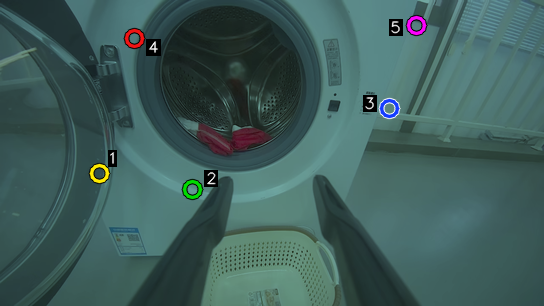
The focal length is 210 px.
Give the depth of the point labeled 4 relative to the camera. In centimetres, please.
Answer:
I'd estimate 31.7 cm.
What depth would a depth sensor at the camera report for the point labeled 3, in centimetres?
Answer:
About 140.9 cm.
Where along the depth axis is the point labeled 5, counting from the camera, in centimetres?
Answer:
The depth is 114.6 cm.
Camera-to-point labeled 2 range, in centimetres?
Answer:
It's roughly 46.0 cm from the lens.
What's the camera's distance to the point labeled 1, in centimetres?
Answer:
23.8 cm, roughly.
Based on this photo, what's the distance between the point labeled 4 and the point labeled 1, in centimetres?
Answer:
21.6 cm or so.
